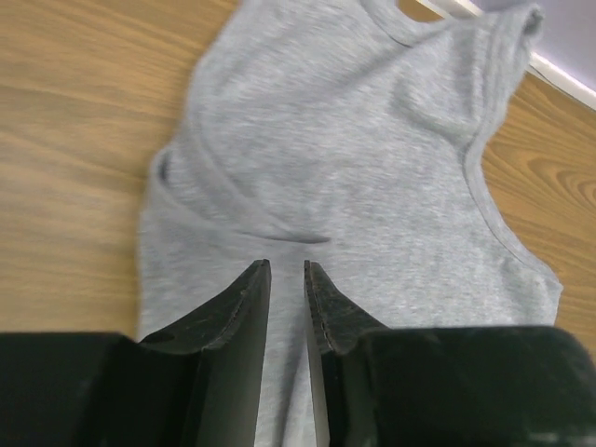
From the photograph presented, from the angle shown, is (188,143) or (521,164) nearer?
(188,143)

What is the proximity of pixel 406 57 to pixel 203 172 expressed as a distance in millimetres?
135

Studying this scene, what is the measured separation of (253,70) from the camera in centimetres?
19.0

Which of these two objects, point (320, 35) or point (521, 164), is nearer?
point (320, 35)

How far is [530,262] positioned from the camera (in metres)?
0.282

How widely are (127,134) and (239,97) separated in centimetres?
5.9

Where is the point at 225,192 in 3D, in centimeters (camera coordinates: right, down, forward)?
(-4.0, -1.9, 19.3)

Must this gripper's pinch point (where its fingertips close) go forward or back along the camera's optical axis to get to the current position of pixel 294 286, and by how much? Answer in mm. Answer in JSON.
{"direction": "forward", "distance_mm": 63}

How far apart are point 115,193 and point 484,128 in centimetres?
22.1

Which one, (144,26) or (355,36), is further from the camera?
(355,36)

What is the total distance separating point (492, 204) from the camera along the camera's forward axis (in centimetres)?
25.7

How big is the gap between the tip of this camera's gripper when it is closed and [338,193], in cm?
8.0

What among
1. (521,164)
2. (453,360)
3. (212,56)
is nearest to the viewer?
(453,360)

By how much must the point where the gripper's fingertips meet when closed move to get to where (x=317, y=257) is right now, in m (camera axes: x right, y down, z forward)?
(0.016, 0.001, 0.065)

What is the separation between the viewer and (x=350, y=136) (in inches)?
8.30

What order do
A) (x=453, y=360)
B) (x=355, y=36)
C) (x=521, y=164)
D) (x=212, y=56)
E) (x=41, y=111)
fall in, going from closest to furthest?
(x=453, y=360) < (x=41, y=111) < (x=212, y=56) < (x=355, y=36) < (x=521, y=164)

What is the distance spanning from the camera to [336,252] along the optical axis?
8.62 inches

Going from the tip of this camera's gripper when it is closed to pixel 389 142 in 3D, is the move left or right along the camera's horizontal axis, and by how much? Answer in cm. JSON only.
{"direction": "right", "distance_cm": 6.0}

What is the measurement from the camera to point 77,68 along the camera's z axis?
165 millimetres

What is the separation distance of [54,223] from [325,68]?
0.159 metres

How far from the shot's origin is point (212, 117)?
187mm

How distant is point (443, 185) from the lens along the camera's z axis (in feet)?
0.785

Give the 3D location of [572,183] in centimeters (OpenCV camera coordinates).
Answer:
(22.5, -3.7, 29.9)

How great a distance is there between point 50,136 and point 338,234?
153 mm

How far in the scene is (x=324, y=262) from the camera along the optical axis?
0.710 feet

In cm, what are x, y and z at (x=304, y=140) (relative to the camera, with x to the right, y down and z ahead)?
(0.2, -4.9, 20.3)

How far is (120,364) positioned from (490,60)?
256mm
